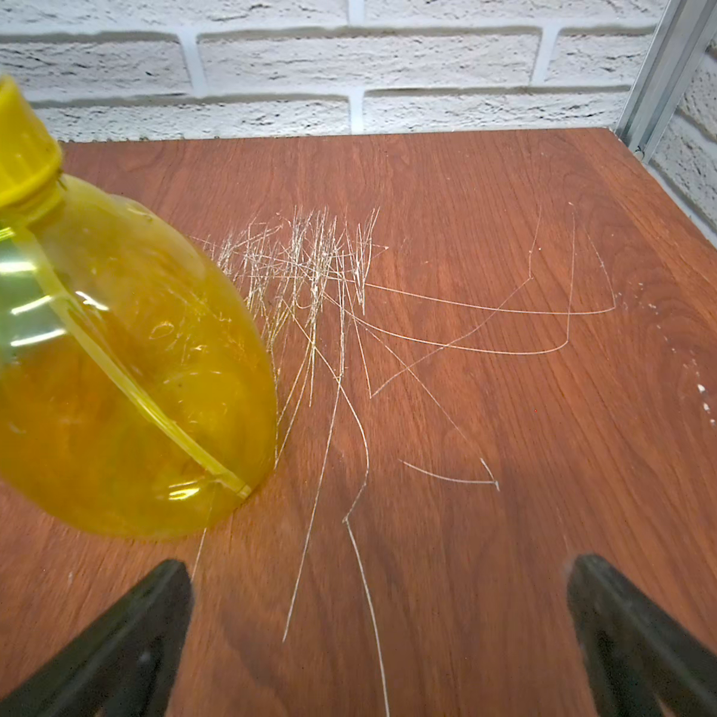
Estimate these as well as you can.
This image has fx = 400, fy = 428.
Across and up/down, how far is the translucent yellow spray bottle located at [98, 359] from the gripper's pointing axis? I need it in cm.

It's 7cm left and 4cm up.

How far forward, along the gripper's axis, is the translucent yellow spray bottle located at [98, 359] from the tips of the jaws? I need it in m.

0.03m ahead.

